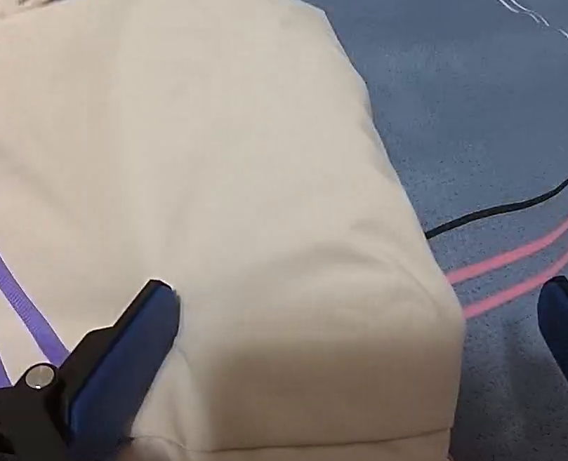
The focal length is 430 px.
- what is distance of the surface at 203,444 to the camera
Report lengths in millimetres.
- It's roughly 93 mm from the lens.
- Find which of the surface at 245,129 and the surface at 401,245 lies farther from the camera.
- the surface at 245,129
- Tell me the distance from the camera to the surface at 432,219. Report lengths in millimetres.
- That's 166 mm.
